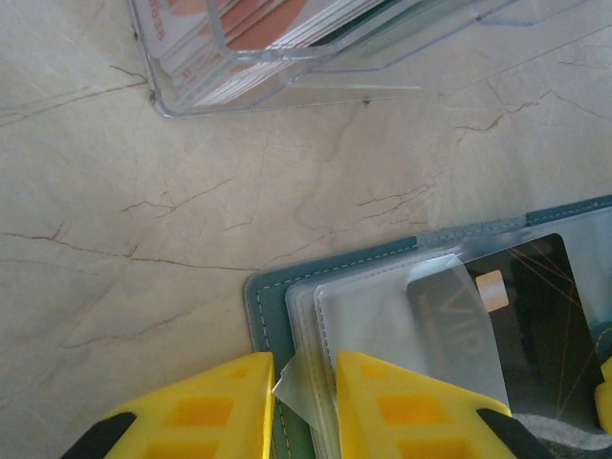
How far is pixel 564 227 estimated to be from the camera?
0.435ft

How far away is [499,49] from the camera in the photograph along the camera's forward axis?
14.9cm

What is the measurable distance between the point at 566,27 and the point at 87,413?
0.24 meters

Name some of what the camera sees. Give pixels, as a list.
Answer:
- clear plastic tray (288, 91)

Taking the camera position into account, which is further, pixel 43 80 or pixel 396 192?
pixel 396 192

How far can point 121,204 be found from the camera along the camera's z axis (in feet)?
0.27

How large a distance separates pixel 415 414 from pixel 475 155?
105 mm

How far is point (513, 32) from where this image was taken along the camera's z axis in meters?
0.15

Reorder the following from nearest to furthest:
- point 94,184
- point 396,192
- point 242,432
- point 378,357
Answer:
point 242,432, point 94,184, point 378,357, point 396,192

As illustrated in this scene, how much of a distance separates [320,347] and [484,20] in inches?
5.49

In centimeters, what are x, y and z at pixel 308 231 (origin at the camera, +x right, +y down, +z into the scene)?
(0.2, 0.0, 10.4)

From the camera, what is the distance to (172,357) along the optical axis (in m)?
0.09

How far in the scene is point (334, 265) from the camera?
0.11 metres

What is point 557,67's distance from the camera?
16.9cm

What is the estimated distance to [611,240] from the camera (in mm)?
147

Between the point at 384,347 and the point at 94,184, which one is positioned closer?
the point at 94,184

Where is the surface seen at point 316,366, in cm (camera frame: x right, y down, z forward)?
(0.4, 3.4, 9.4)

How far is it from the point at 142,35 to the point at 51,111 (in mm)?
26
